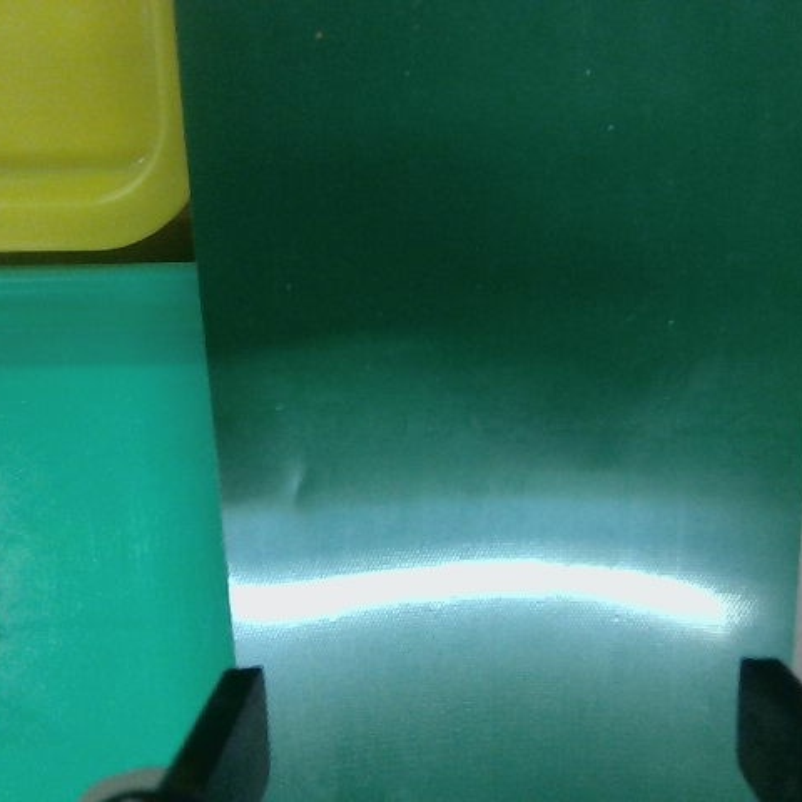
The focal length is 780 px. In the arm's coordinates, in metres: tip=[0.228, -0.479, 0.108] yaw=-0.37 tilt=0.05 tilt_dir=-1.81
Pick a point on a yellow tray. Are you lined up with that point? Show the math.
Yellow tray: at (44, 129)
Going straight down, the gripper lands at: (484, 596)
Offset right in the image ≈ -0.131 m
Offset up in the image ≈ 0.131 m
Image right, in the arm's axes = (cos(yaw), sin(yaw)) = (cos(-0.37), sin(-0.37)) = (0.932, -0.362)
Image up, in the arm's axes = (-sin(yaw), cos(yaw)) = (0.362, 0.932)
Move = offset right × image right + offset up × image up = -0.131 × (0.932, -0.362) + 0.131 × (0.362, 0.932) = (-0.075, 0.170) m
New position = tip + move = (0.228, -0.479) + (-0.075, 0.170) = (0.153, -0.309) m
Length of the move = √((-0.075)² + 0.170²) = 0.186 m
Lined up (within 0.02 m)? 0.186 ≥ 0.02, so no
